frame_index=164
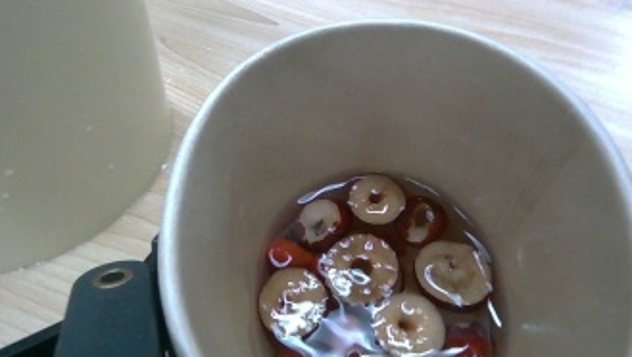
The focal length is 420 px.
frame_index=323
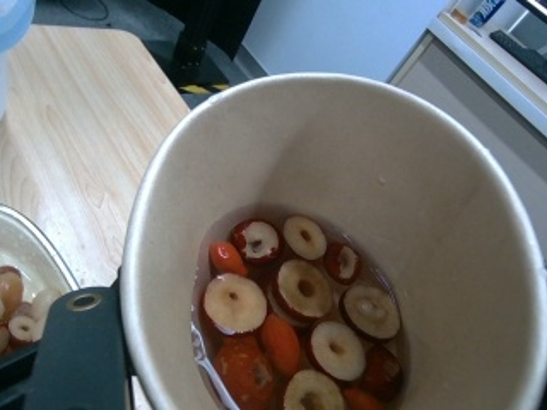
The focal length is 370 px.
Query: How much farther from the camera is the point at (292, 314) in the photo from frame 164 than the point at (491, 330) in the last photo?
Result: 3.3 cm
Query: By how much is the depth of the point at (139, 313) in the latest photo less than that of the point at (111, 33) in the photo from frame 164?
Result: 8.6 cm
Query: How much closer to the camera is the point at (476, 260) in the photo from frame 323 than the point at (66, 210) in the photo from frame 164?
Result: 8.4 cm
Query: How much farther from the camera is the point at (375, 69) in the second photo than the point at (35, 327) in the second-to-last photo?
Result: 125.6 cm
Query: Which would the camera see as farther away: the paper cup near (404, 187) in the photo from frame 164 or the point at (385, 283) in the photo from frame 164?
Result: The paper cup near (404, 187) in the photo from frame 164
